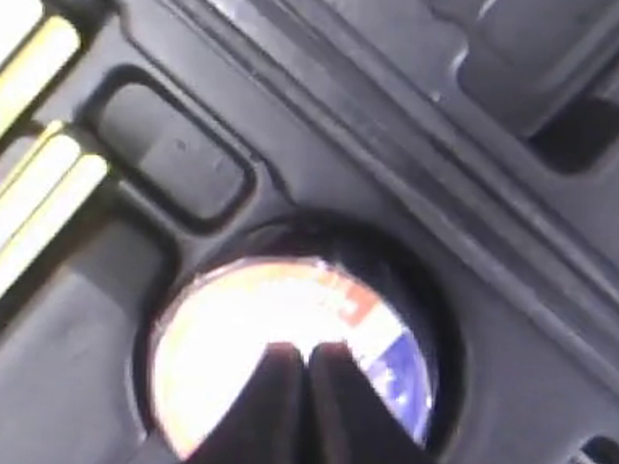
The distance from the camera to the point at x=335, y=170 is 14.1 centimeters.
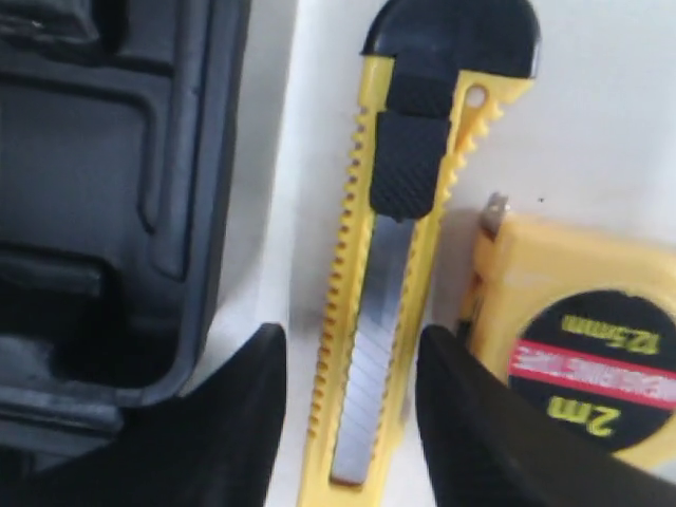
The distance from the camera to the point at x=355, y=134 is 11.7 centimeters.
